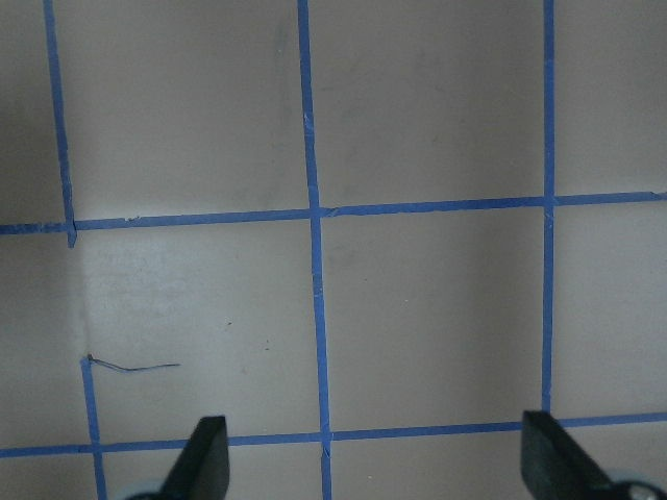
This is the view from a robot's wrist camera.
dist the point at x=399, y=334 to the point at x=485, y=153, in metres?
Answer: Around 0.203 metres.
distance from the point at x=107, y=104 to the point at x=338, y=372, in metres?
Answer: approx 0.354 metres
Compute the depth of the point at x=56, y=274 in camera coordinates. Use metres.
Answer: Looks like 0.492 metres.
Give me the range from the camera to the point at x=11, y=317. Use metres.
Answer: That's 0.498 metres.
Distance of the point at x=338, y=372 from camera < 1.2 metres? Answer yes or no.
Answer: Yes
Can you tell how far the point at x=485, y=153 is from the camera, in metres?
Answer: 0.483 metres.
I want to know how far the point at x=13, y=329 is from the point at x=11, y=317. Use metres.
Answer: They're about 0.013 metres apart.
please estimate depth for the point at x=107, y=104
Use metres.
Answer: 0.471 metres or so.
